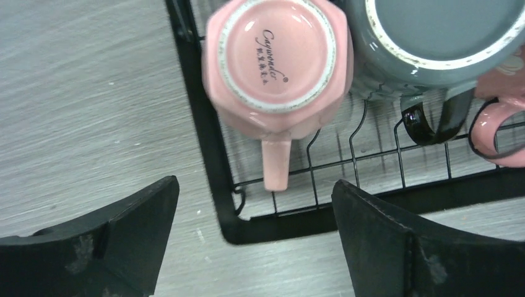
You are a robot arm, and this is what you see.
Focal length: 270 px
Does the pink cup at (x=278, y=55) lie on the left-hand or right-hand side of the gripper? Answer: right
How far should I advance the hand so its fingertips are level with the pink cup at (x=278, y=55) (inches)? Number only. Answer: 0.8
